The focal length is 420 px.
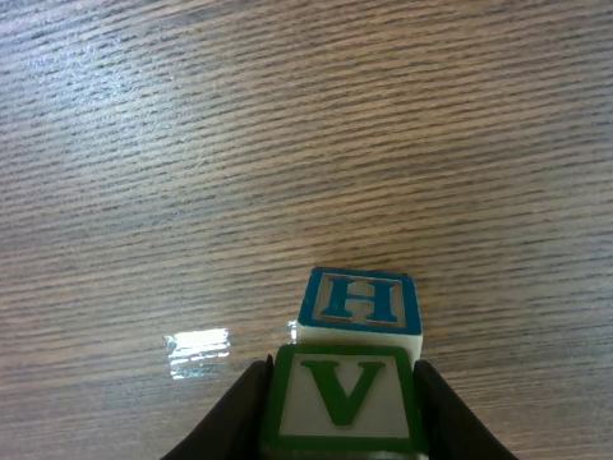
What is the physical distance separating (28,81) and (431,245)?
117 mm

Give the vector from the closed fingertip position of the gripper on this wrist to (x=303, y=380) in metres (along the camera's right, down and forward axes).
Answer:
(-0.009, -0.003, -0.009)

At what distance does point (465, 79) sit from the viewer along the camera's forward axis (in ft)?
0.325

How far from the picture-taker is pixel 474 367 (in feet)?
0.430

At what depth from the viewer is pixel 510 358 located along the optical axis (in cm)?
12.8

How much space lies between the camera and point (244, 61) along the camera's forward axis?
0.105 meters

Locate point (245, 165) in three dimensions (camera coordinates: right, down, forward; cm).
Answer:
(-1.6, -1.8, 11.5)

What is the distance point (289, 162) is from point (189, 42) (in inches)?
1.50

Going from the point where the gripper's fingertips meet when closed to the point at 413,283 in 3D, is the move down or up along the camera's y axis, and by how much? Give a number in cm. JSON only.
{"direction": "up", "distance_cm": 1.9}

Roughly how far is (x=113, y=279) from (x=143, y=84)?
0.061m

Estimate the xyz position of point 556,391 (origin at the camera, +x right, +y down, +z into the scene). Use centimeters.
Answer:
(8.4, 5.4, 13.1)

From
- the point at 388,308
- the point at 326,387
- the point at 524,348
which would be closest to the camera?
the point at 326,387

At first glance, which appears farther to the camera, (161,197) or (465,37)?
(161,197)

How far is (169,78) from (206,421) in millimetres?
83

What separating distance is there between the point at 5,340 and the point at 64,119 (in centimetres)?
8.4

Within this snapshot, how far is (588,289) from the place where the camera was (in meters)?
0.116

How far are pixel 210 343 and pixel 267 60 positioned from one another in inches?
3.53

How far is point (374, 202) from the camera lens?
0.374ft

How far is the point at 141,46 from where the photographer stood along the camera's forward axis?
107 mm

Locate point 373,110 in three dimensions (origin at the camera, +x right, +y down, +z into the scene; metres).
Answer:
(0.017, -0.031, 0.105)

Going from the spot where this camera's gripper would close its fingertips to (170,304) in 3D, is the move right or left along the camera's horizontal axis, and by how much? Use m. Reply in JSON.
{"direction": "left", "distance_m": 0.051}

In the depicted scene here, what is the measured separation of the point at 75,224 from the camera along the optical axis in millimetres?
129

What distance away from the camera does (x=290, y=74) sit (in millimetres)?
104

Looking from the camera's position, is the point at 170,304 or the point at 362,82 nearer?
the point at 362,82

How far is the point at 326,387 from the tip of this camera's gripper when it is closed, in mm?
11

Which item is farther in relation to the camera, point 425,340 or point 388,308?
point 425,340

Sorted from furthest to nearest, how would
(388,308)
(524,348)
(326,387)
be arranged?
(524,348), (388,308), (326,387)
